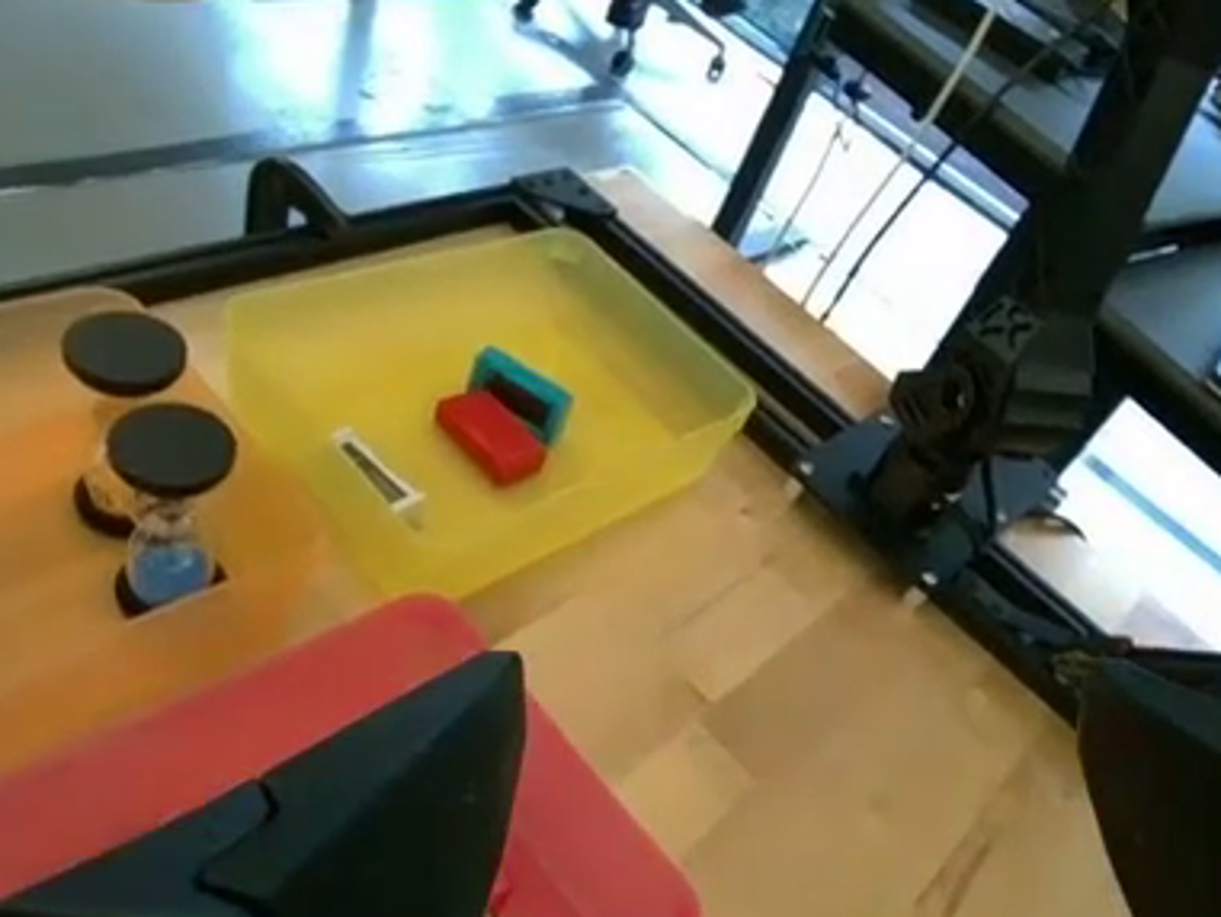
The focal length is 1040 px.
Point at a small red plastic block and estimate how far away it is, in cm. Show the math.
Position in the image: (495, 440)
Edges: (453, 398), (528, 472)
Apparent size = sqrt((528 - 453)^2 + (472 - 398)^2) = 105 px
Real size ≈ 6.4 cm
Depth = focal length * real size / apparent size = 1040 * 6.4 / 105 = 63.4 cm
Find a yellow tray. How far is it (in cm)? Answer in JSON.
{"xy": [354, 344], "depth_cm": 60.8}
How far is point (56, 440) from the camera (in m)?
0.506
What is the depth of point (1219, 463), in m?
0.907
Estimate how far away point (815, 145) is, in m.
2.662
